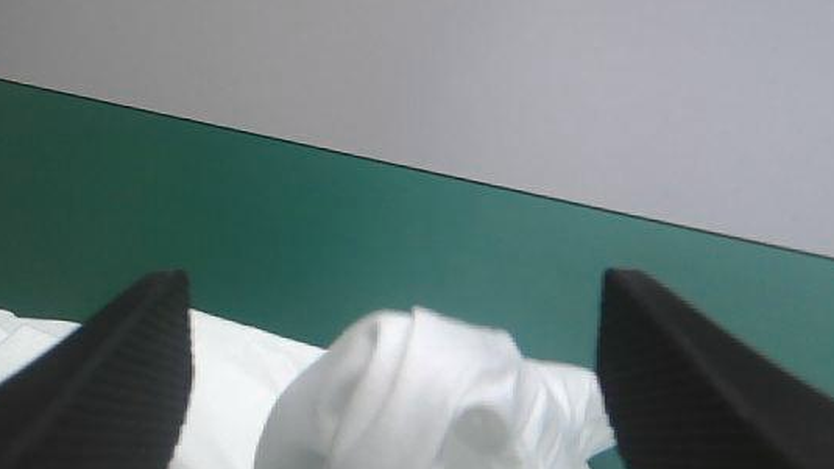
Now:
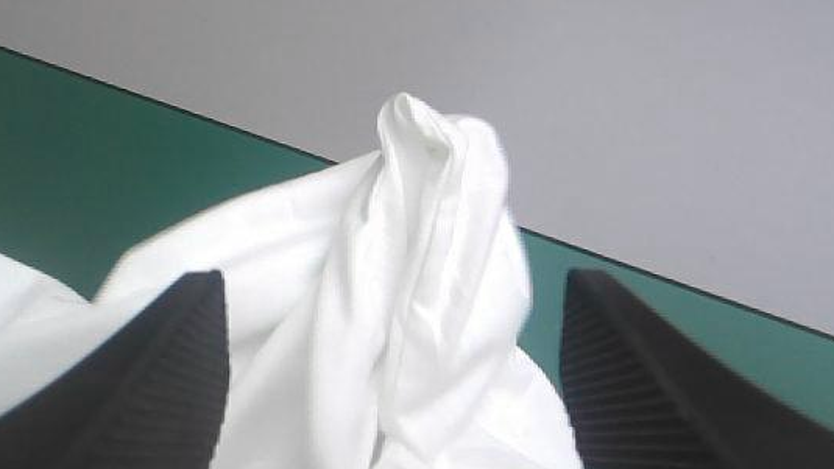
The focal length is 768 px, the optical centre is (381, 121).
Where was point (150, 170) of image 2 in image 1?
[202, 162]
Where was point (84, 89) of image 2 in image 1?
[154, 118]
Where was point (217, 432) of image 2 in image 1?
on the gripper
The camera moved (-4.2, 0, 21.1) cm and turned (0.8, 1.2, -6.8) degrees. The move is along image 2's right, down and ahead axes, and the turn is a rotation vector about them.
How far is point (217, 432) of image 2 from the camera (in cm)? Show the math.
Match in image 1: it moves with the camera, so can't triangulate
Estimated depth ≈ 11.6 cm
